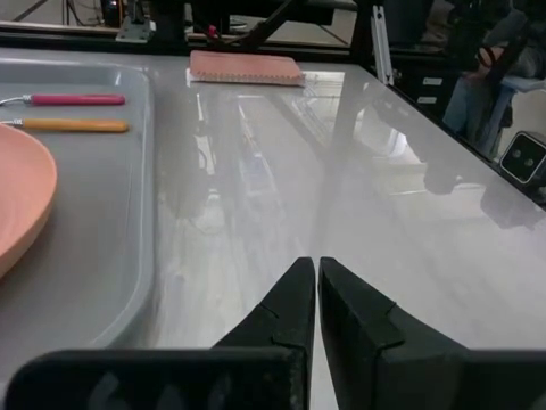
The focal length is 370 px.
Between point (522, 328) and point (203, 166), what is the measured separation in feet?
0.95

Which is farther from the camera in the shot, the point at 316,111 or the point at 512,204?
the point at 316,111

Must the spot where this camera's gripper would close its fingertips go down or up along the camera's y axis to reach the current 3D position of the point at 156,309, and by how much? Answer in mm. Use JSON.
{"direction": "down", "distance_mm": 44}

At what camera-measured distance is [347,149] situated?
422mm

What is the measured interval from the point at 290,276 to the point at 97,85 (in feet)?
1.59

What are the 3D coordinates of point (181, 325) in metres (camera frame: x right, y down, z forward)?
(-0.055, 0.072, 0.220)

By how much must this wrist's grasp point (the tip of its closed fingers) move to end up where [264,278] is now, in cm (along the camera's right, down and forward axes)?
(-1.9, 3.1, 14.8)

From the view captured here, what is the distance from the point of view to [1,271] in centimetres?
21.5

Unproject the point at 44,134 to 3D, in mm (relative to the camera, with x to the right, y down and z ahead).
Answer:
(-225, -69, 368)

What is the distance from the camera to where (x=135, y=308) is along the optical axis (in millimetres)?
210

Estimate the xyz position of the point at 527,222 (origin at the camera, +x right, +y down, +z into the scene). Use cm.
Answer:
(24.6, 1.7, 34.7)

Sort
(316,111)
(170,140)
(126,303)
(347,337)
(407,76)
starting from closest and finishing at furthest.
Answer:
(347,337)
(126,303)
(170,140)
(316,111)
(407,76)

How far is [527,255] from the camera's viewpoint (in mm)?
307

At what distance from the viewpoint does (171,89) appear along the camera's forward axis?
1.649 ft

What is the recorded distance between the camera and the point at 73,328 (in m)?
0.21

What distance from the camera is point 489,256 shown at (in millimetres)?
302

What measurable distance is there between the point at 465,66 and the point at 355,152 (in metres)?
0.48

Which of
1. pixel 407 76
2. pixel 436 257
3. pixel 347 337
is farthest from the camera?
pixel 407 76

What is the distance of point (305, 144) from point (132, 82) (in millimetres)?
240

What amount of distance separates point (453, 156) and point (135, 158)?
359 millimetres

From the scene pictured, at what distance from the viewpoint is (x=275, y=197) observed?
0.33 meters

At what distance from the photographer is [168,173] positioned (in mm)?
342

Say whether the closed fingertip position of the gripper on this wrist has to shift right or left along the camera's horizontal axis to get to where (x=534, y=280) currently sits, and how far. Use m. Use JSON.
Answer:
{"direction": "right", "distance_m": 0.194}

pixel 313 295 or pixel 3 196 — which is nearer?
pixel 313 295

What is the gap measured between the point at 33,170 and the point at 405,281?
29.6 cm

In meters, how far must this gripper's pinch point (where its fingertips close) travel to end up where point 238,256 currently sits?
0.17

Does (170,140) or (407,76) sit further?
(407,76)
